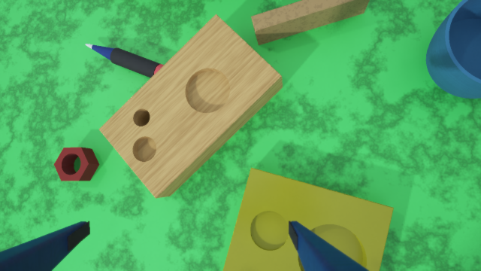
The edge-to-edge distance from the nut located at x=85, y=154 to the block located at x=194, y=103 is 31 millimeters.
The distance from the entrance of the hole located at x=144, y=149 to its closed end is 9 millimeters.
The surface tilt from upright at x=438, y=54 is 2 degrees.
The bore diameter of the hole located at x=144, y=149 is 22 millimeters.
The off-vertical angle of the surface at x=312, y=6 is 90 degrees.
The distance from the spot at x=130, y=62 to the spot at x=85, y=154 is 98 millimeters.
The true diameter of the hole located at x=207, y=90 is 40 millimeters.
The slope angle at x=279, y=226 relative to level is 0 degrees.
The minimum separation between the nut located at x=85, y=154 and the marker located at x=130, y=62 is 87 millimeters.
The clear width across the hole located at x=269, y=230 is 31 millimeters.
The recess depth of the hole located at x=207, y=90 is 7 millimeters.
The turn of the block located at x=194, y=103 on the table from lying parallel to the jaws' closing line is 43 degrees.
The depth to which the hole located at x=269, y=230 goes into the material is 4 millimeters.
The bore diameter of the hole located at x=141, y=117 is 16 millimeters.
